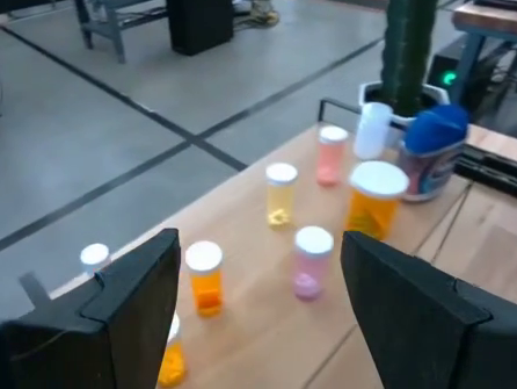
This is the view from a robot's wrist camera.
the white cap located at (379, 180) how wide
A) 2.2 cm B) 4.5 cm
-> B
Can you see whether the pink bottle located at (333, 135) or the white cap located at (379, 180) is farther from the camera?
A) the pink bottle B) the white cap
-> A
